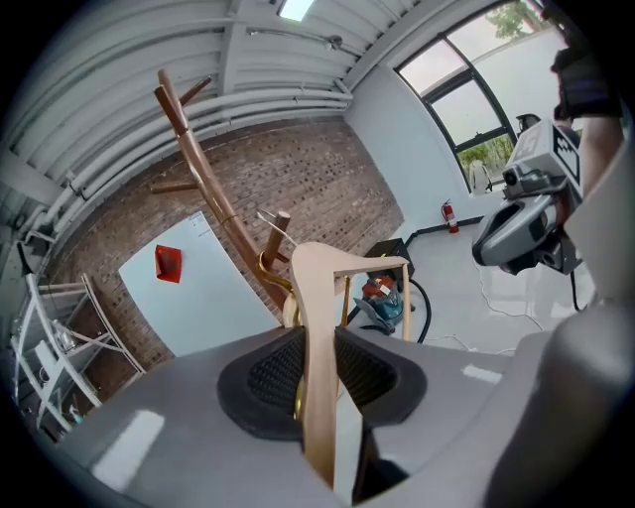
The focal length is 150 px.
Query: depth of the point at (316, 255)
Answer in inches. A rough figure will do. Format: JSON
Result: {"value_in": 5}
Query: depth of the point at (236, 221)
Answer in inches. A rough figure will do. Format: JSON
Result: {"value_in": 8}
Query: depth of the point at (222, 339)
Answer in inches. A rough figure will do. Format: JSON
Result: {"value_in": 22}
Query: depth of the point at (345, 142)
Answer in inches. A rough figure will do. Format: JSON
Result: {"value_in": 78}
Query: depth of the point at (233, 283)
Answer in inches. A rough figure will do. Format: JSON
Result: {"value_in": 25}
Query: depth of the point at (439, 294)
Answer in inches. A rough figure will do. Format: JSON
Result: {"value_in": 45}
